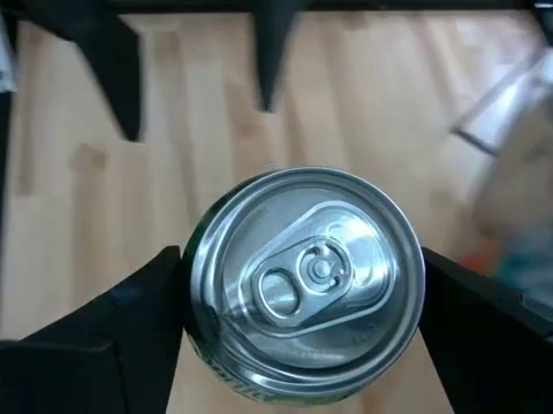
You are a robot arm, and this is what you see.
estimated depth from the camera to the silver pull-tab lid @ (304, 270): 8.8 centimetres
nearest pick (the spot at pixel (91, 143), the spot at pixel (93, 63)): the spot at pixel (93, 63)
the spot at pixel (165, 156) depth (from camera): 41.6 centimetres
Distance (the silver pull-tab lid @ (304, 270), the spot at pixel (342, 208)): 1.9 centimetres
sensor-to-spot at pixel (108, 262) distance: 36.8 centimetres
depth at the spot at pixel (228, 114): 44.6 centimetres
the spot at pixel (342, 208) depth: 9.4 centimetres
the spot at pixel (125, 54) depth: 19.7 centimetres
